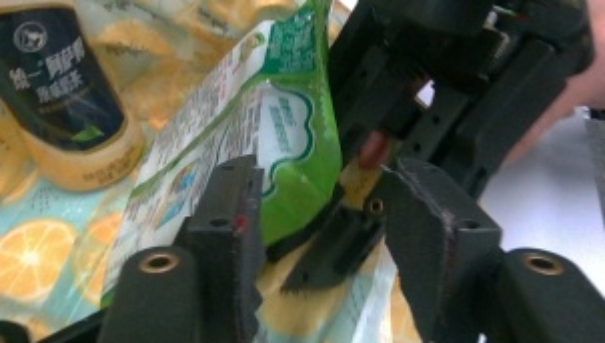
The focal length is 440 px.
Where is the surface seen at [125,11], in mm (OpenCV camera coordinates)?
(-92, -83, 222)

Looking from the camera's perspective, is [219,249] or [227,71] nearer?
[219,249]

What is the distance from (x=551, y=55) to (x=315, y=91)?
0.069 metres

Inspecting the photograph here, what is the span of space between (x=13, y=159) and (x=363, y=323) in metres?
0.213

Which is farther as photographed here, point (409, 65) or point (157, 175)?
point (157, 175)

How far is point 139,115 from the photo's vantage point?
0.266 metres

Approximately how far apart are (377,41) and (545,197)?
0.475 feet

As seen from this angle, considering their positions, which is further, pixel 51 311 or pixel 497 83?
pixel 51 311

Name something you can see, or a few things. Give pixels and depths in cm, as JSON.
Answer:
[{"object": "green snack pouch", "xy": [295, 139], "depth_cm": 13.1}]

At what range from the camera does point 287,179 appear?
0.122 m

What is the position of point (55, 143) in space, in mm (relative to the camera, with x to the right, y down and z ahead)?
(-123, -14, 209)

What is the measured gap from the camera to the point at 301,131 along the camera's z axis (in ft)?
0.440

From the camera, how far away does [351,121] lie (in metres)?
0.161

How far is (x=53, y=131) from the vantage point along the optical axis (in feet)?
0.668

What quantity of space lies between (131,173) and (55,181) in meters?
0.040

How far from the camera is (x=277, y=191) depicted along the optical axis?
123mm

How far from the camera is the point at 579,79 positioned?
155mm

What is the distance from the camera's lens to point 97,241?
0.216 metres
